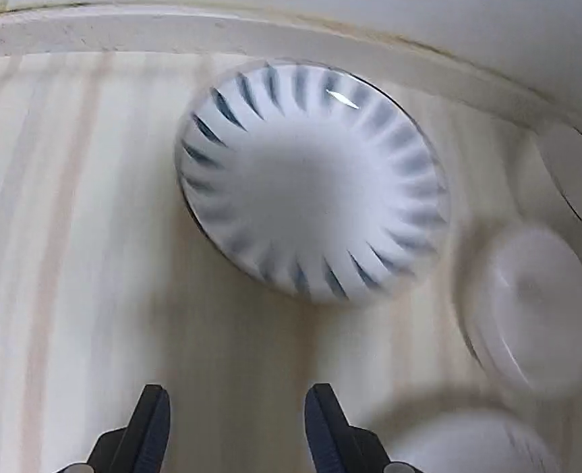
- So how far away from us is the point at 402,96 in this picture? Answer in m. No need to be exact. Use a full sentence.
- From the viewpoint of this photo, the point at 402,96 is 0.38 meters away.
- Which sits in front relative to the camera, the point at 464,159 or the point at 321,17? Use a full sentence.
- Depth-wise, of the point at 464,159 and the point at 321,17, the nearer is the point at 321,17.
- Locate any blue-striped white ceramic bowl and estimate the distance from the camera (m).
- 313,183, 0.31 meters
